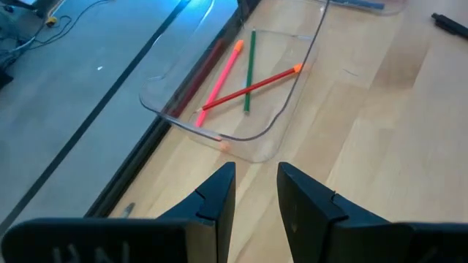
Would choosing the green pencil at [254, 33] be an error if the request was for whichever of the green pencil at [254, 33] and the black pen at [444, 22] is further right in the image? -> yes
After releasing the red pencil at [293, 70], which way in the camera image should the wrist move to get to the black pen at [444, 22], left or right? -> right
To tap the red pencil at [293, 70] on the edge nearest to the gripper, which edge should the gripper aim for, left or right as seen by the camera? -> left
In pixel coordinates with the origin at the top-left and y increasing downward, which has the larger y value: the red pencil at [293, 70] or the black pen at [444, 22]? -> the red pencil
